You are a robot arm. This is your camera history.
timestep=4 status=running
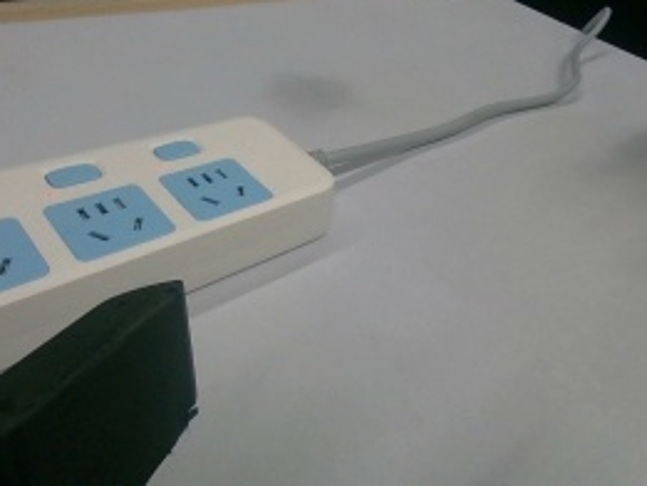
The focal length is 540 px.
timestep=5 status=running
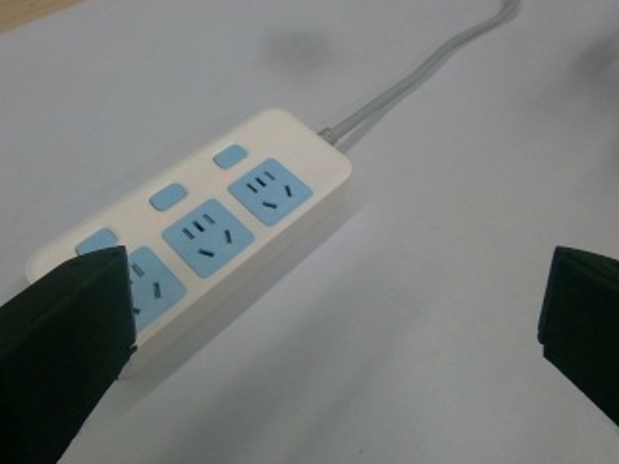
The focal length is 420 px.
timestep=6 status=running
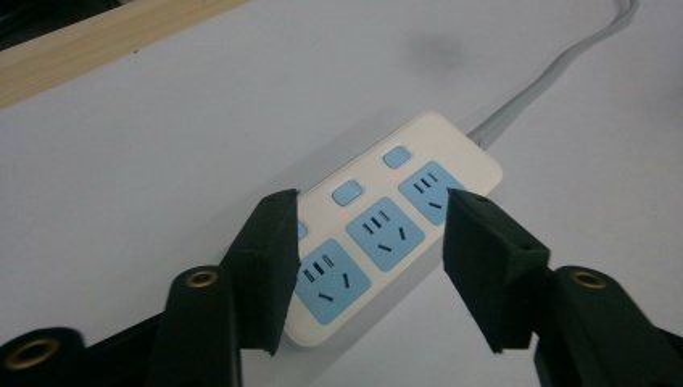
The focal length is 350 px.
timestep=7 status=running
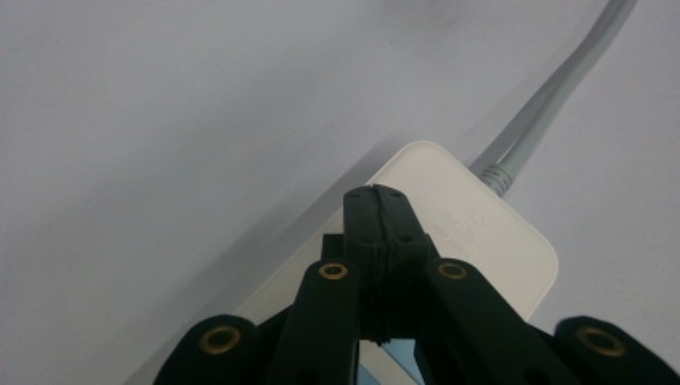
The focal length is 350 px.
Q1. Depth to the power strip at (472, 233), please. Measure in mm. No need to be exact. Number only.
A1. 121

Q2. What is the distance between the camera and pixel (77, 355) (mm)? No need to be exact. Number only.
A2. 126

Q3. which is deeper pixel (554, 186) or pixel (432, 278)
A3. pixel (554, 186)

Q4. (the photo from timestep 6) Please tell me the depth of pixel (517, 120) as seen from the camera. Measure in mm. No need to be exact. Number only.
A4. 285

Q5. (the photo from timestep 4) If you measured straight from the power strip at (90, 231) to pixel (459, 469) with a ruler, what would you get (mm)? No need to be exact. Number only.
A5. 151

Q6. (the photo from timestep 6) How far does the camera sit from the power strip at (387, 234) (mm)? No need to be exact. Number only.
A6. 199

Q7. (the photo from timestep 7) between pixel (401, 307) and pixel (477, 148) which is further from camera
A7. pixel (477, 148)

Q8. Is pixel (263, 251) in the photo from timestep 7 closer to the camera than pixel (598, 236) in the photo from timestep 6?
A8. Yep.

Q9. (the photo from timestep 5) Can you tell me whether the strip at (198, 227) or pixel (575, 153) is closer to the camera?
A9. strip at (198, 227)

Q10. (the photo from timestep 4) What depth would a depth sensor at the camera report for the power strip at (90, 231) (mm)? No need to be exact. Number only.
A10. 202

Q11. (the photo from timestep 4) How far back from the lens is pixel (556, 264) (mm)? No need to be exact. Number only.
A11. 259

